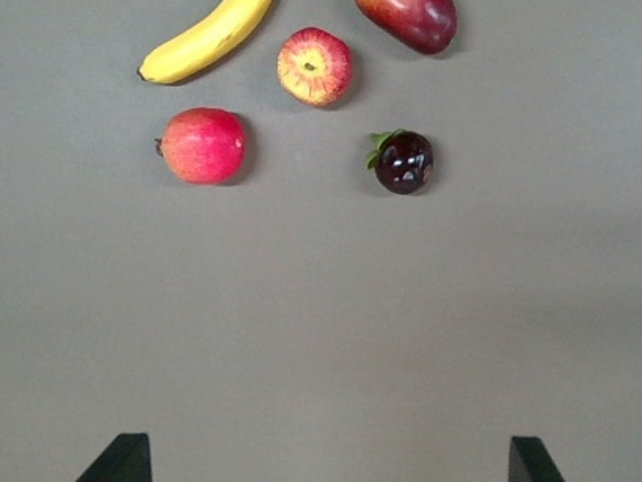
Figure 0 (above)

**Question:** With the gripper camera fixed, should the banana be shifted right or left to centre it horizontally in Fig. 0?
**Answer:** Right

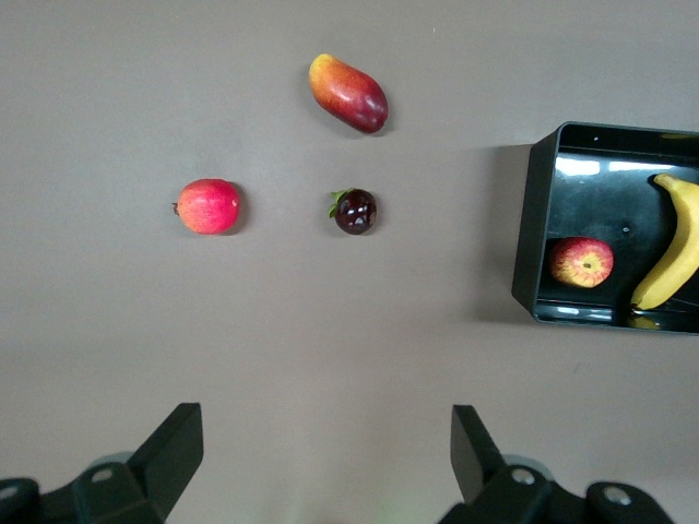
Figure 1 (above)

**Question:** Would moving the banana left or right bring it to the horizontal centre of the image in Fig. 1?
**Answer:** Left

